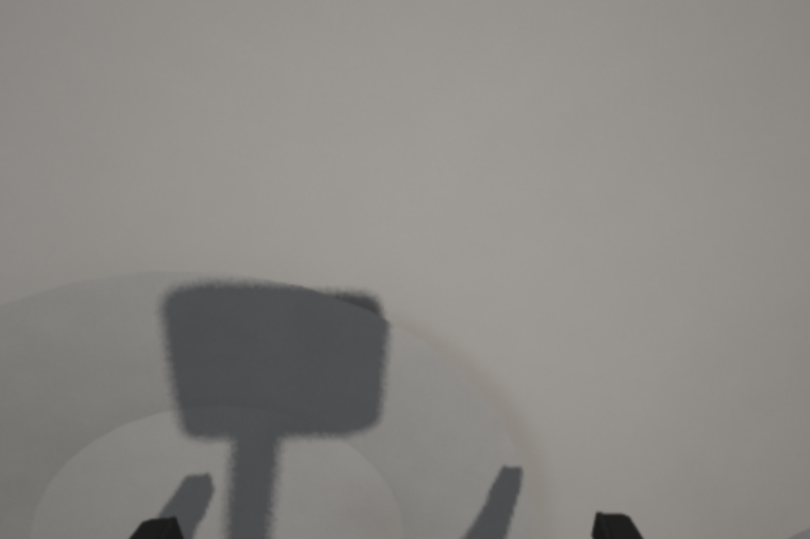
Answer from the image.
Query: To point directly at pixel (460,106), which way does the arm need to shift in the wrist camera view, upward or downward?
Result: Up
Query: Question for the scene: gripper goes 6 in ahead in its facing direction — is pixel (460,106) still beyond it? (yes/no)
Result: No
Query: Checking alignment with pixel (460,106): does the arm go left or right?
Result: Right
